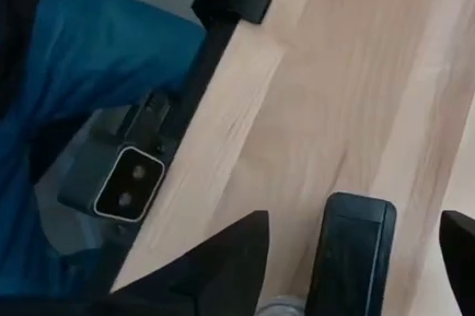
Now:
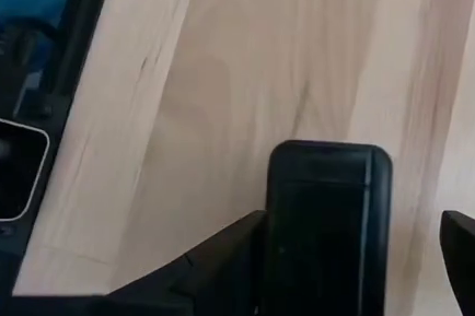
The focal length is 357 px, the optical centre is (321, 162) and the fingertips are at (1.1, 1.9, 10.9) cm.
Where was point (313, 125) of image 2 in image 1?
[346, 182]
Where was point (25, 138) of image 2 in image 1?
[153, 167]
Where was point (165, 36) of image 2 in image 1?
[249, 108]
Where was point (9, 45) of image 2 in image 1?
[155, 106]
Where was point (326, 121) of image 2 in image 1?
[356, 182]
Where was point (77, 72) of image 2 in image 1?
[185, 126]
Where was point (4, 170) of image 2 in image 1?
[138, 186]
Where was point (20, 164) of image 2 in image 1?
[146, 184]
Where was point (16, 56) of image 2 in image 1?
[157, 113]
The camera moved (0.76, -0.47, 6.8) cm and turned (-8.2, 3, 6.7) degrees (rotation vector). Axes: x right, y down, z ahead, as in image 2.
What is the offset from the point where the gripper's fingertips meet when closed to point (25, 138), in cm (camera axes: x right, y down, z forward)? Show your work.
Match in image 1: (153, 167)
Lens distortion: small
Corrected for the turn = (153, 167) rotated by (8.2, -3, -6.7) degrees = (128, 137)
Parallax in x = 128 - 25 = 103 px
Pixels from centre = 128 - 321 = -193 px
Depth = (focal length * move right - pixels from centre * move ahead) / parallax = (357 * 0.76 - (-193) * 6.8) / 103 = (271.32 - (-1312.4)) / 103 = 1583.72 / 103 = 15.4 cm
Right of the camera ≈ -13.0 cm
Down from the camera ≈ -1.0 cm
Offset = (right, down, depth) - fingertips = (-13.0, -1.0, 15.4) - (1.1, 1.9, 10.9) = (-14.1, -2.9, 4.5) cm
Would the fingertips close on that exact spot? no
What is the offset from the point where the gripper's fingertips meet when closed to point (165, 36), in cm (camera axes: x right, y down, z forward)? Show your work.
Match in image 1: (249, 108)
Lens distortion: small
Corrected for the turn = (249, 108) rotated by (8.2, -3, -6.7) degrees = (218, 64)
Parallax in x = 218 - 165 = 53 px
Pixels from centre = 218 - 321 = -103 px
Depth = (focal length * move right - pixels from centre * move ahead) / parallax = (357 * 0.76 - (-103) * 6.8) / 53 = (271.32 - (-700.4)) / 53 = 971.72 / 53 = 18.3 cm
Right of the camera = (x - centre x) * depth / focal length = (165 - 321) * 18.3 / 357 = -8.0 cm
Down from the camera = (y - centre y) * depth / focal length = (36 - 162) * 18.3 / 357 = -6.5 cm
Offset = (right, down, depth) - fingertips = (-8.0, -6.5, 18.3) - (1.1, 1.9, 10.9) = (-9.1, -8.4, 7.4) cm
Would the fingertips close on that exact spot? no
